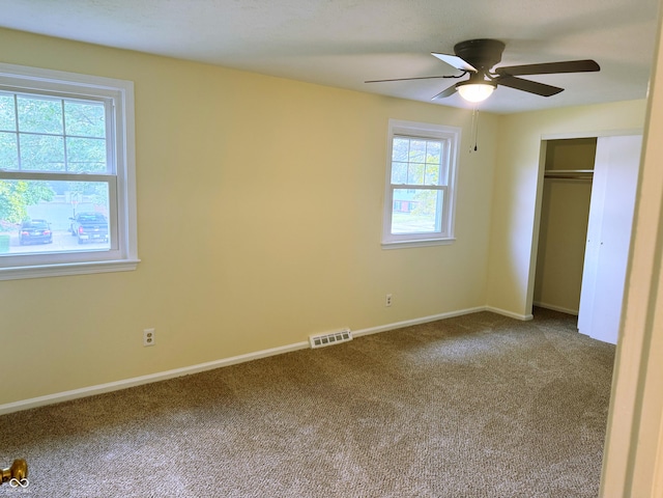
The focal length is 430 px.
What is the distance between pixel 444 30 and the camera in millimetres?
2344

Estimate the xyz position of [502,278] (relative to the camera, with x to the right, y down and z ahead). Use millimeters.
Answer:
(2057, 354, 5203)

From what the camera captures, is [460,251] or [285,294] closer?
[285,294]

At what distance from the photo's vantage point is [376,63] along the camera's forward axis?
9.96 ft

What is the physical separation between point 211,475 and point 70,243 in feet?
5.87

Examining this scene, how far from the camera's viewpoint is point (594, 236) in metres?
4.47

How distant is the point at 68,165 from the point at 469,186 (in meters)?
3.91

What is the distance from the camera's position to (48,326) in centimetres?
283

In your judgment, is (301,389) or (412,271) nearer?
(301,389)

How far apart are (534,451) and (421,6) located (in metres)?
2.48

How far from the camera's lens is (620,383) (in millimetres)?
524

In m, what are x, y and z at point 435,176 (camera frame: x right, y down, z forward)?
(1.14, -0.79, 4.76)

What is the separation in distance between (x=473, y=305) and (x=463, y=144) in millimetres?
1933

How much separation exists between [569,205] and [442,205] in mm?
1688

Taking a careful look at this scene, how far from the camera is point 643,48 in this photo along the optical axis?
8.18 ft

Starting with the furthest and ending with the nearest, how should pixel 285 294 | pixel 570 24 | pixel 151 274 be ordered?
pixel 285 294 → pixel 151 274 → pixel 570 24

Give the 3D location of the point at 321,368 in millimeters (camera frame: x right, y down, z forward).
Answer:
(-81, 982, 3559)

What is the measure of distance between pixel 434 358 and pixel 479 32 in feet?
8.57

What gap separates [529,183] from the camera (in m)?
4.84

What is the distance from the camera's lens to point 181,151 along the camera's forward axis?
3166 millimetres

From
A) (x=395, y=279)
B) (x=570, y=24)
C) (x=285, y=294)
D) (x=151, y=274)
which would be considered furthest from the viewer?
(x=395, y=279)

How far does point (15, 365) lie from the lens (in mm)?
2748

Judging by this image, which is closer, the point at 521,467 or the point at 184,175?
the point at 521,467
